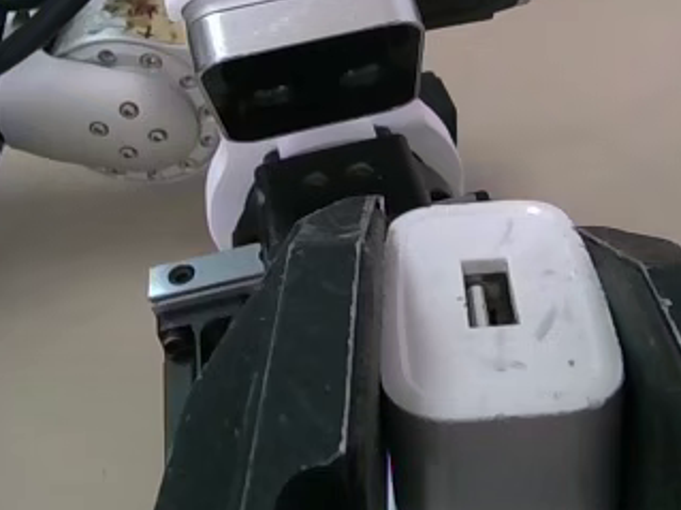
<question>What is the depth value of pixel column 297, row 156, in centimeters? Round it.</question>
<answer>20 cm</answer>
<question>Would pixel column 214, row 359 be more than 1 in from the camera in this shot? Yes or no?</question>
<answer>yes</answer>
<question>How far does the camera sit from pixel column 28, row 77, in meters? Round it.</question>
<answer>0.26 m</answer>
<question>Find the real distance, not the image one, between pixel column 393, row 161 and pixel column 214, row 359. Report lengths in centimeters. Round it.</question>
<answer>13 cm</answer>
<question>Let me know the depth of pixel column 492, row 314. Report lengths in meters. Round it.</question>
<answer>0.08 m</answer>
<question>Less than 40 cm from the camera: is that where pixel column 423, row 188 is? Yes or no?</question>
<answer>yes</answer>
